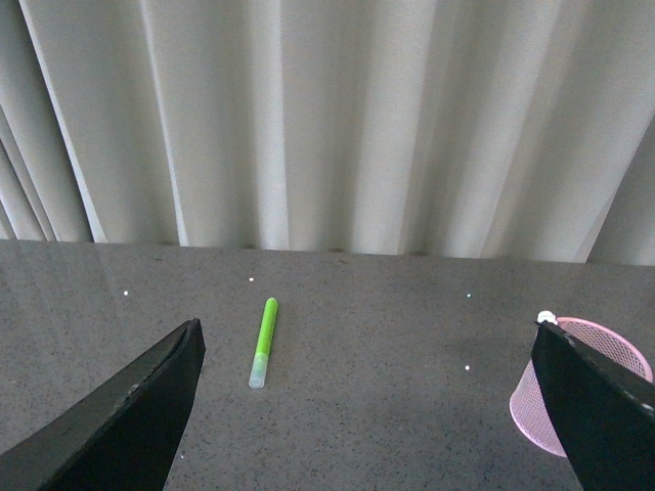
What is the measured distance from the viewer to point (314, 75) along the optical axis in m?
0.515

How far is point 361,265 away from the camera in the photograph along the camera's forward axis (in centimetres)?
63.2

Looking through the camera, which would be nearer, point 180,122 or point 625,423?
point 625,423

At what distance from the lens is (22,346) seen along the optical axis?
463 mm

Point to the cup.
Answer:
(533,411)

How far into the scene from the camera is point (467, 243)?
66.0 cm

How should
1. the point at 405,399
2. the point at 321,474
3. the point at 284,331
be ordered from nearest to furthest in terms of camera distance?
the point at 321,474, the point at 405,399, the point at 284,331

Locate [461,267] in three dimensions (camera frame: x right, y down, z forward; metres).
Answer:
(0.210, 0.026, 0.642)

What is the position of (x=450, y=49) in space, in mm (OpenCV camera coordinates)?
(158, -258, 519)

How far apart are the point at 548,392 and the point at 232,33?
0.545 meters

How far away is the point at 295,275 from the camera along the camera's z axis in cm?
60.3

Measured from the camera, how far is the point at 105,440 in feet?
0.207

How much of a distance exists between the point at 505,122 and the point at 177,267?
1.654ft

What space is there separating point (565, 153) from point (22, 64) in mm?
741

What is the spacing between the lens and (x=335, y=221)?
0.661m

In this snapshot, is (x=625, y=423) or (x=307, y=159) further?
(x=307, y=159)

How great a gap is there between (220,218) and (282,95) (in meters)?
0.229

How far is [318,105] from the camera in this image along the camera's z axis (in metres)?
0.540
